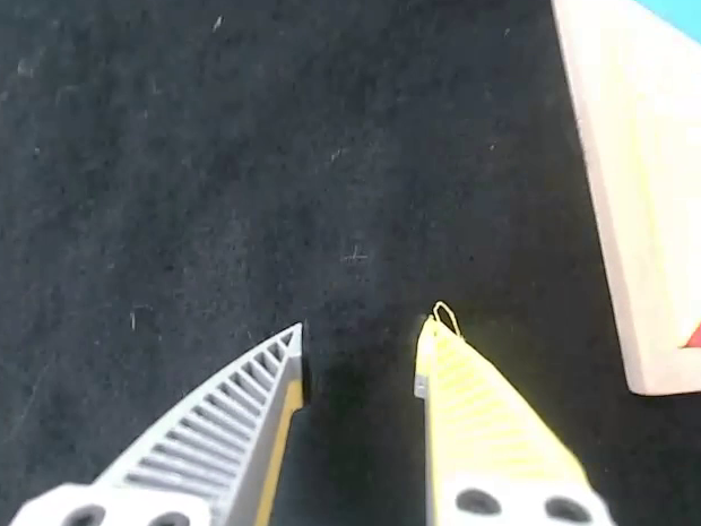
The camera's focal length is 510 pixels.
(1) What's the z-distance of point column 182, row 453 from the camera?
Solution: The camera is 3.3 in from point column 182, row 453.
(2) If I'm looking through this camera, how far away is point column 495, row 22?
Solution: Looks like 5.9 in.
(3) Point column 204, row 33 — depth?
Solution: Looks like 6.0 in.
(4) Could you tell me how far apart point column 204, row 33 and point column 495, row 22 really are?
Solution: About 3.4 in, straight-line.
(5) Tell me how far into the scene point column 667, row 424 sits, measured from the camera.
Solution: It's about 5.3 in away.
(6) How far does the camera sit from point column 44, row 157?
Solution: About 5.7 in.
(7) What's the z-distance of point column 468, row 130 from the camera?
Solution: The depth is 5.7 in.
